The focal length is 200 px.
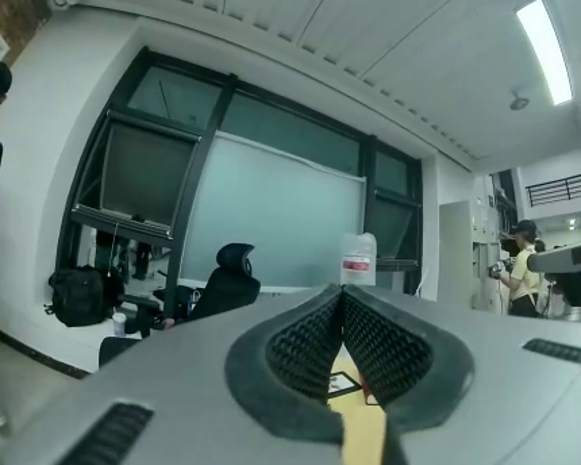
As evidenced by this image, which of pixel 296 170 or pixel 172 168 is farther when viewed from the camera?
pixel 296 170

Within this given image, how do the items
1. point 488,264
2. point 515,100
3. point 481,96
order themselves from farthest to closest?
point 488,264 → point 481,96 → point 515,100

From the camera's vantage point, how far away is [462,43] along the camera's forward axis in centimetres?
80.7

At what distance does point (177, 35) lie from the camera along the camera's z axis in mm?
1143

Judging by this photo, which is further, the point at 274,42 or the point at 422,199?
the point at 422,199

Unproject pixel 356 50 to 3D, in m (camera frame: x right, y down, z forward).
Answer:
(0.513, -1.581, 1.271)

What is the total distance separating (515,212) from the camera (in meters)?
4.410

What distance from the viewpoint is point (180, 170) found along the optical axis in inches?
61.63

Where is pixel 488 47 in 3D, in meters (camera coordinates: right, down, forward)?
(1.571, -1.453, 0.714)

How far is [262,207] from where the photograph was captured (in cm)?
177.1

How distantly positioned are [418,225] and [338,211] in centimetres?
120.5

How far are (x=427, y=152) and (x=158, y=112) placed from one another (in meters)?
3.126

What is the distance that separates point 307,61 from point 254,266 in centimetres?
188.2

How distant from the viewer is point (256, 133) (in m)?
1.833

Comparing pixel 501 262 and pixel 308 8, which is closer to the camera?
pixel 308 8

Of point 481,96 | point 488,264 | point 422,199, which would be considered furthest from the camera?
point 422,199

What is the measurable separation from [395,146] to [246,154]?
188.3cm

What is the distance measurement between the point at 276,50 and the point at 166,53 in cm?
104.3

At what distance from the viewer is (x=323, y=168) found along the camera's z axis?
1.970 metres

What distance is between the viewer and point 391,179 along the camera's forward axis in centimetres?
241.5

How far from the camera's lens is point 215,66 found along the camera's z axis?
4.865ft

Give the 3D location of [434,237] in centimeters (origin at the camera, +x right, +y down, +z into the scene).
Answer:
(173.9, 12.9, 213.5)

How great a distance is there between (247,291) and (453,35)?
7.634 feet
